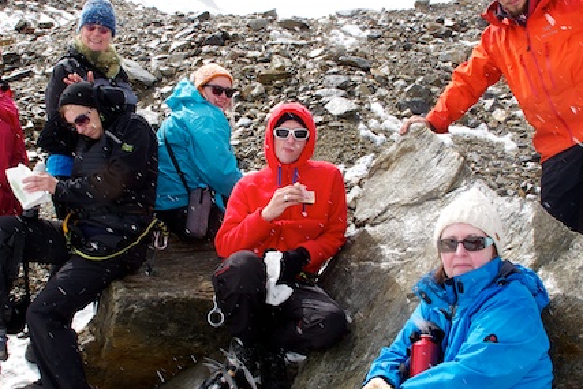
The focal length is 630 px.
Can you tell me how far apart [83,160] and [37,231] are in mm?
796

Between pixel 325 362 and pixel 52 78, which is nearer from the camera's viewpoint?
pixel 325 362

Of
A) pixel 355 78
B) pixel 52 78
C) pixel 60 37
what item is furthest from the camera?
pixel 60 37

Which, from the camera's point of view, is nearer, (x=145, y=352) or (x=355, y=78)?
(x=145, y=352)

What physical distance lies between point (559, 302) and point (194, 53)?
1180 centimetres

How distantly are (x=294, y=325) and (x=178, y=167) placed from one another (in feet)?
7.96

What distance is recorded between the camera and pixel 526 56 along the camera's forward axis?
5719 millimetres

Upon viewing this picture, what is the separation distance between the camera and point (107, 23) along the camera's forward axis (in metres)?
7.13

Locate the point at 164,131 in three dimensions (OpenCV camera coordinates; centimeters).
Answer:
(-136, -67, 677)

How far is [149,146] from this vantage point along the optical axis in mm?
5950

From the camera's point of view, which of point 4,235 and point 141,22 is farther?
point 141,22

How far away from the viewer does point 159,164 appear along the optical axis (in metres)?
6.82

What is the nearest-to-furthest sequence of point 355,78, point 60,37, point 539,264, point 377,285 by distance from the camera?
1. point 539,264
2. point 377,285
3. point 355,78
4. point 60,37

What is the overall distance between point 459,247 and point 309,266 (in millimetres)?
1903

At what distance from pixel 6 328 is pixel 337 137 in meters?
6.08

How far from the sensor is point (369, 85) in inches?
476

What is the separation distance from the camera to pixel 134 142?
5832 millimetres

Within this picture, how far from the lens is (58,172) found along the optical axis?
6507 mm

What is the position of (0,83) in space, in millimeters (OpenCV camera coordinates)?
(-2970, -1126, 6480)

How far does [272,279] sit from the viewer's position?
516 centimetres

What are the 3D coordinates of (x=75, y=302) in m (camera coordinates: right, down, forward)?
(-1.93, 0.97, 5.59)

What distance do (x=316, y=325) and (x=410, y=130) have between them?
2.75 m

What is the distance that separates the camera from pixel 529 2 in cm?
560
